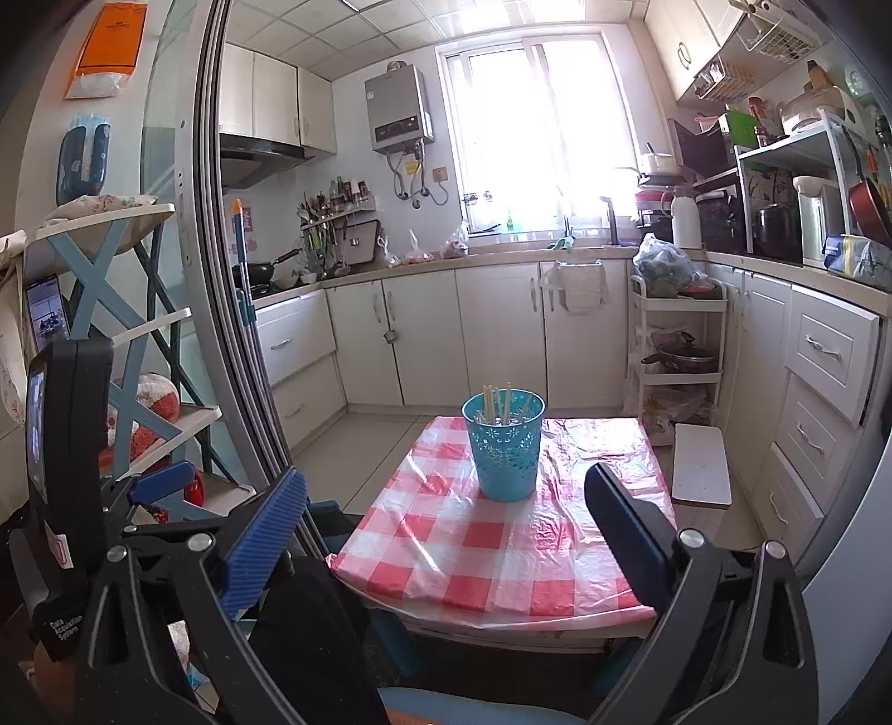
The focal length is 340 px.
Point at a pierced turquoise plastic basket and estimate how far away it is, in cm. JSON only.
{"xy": [506, 452], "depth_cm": 49.7}
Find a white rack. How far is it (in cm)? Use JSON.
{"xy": [642, 305], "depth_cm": 103.7}
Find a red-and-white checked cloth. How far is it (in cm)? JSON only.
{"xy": [435, 552], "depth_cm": 45.6}
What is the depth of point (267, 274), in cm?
157.4
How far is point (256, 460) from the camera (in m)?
0.58
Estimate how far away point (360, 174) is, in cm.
191.3
